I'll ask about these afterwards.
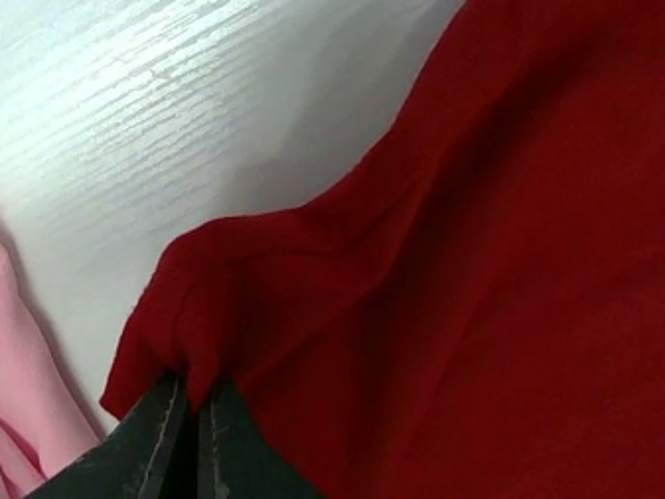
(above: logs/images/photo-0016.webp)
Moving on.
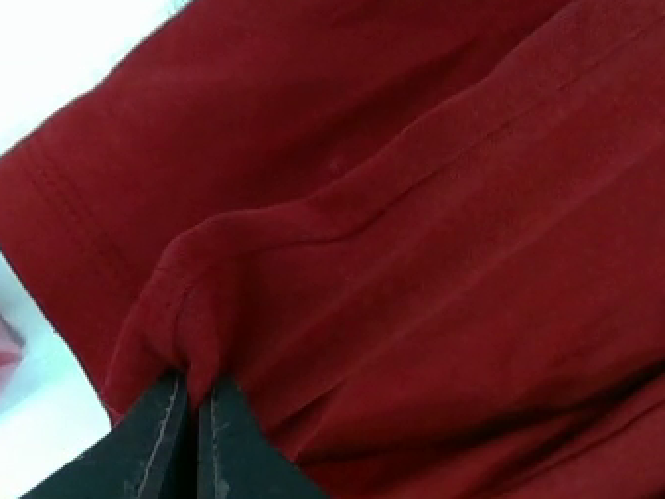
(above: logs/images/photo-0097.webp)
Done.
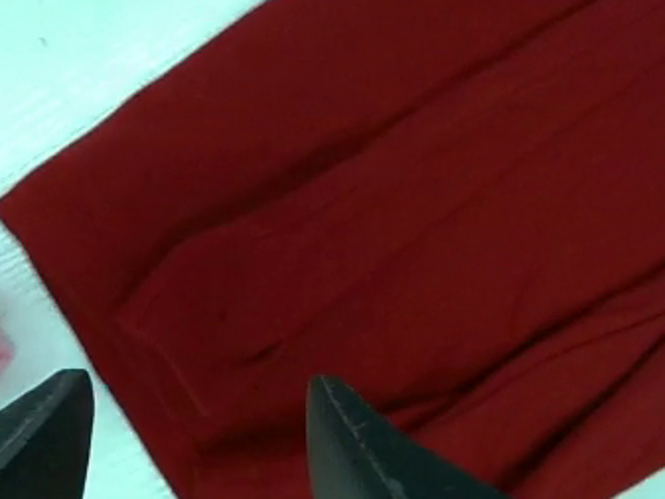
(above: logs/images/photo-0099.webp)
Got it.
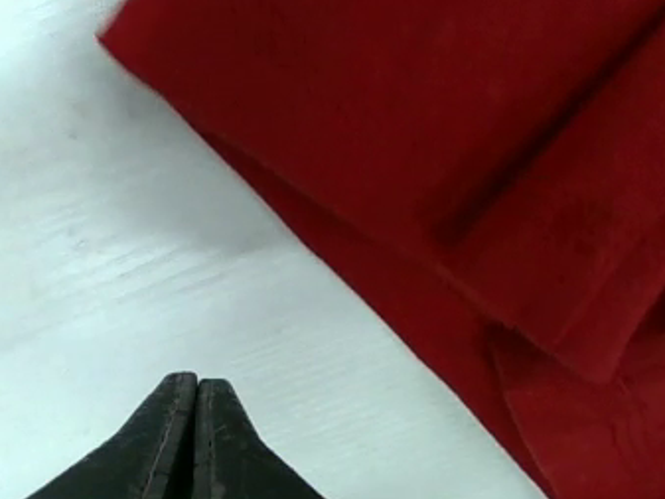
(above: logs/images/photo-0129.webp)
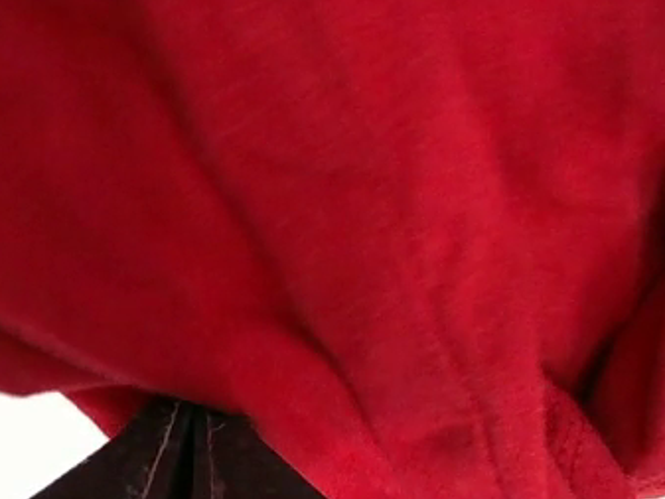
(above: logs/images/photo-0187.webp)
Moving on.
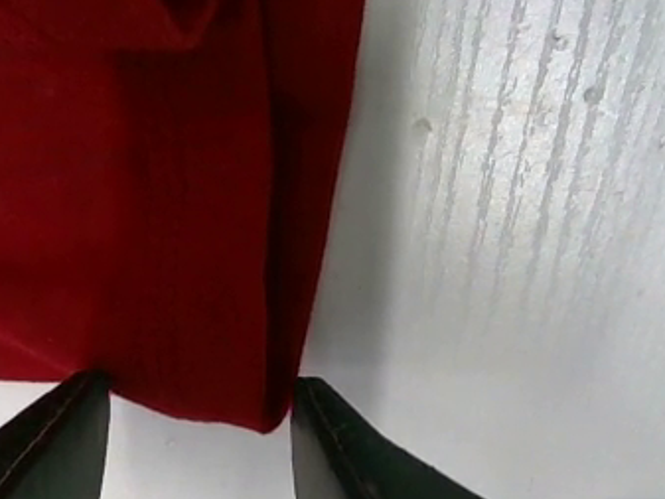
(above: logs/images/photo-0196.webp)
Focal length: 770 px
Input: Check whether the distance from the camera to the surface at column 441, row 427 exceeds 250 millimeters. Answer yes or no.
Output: No
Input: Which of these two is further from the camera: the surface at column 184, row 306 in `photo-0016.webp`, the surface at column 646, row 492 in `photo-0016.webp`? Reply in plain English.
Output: The more distant is the surface at column 646, row 492 in `photo-0016.webp`.
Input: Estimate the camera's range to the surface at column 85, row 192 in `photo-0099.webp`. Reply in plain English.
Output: It's about 261 millimeters away.
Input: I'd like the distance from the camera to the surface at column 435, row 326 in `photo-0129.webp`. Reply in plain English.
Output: It's about 186 millimeters away.
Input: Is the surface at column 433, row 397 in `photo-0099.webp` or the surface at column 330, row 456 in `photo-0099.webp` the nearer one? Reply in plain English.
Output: It's the surface at column 330, row 456 in `photo-0099.webp`.
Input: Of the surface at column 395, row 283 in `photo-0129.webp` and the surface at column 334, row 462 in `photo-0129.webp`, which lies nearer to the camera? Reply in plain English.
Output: That would be the surface at column 395, row 283 in `photo-0129.webp`.
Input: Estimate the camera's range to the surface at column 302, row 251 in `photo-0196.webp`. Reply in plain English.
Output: About 145 millimeters from the camera.
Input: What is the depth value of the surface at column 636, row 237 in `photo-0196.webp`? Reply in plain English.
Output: Around 146 millimeters.
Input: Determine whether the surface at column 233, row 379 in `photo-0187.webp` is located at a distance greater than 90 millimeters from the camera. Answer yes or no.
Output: Yes
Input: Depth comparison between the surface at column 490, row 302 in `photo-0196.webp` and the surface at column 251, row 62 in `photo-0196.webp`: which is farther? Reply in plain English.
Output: I think the surface at column 490, row 302 in `photo-0196.webp`.
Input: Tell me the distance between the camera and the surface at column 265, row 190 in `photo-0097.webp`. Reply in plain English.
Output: Approximately 199 millimeters.
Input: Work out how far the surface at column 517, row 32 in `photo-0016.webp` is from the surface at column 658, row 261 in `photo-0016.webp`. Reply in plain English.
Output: Around 59 millimeters.
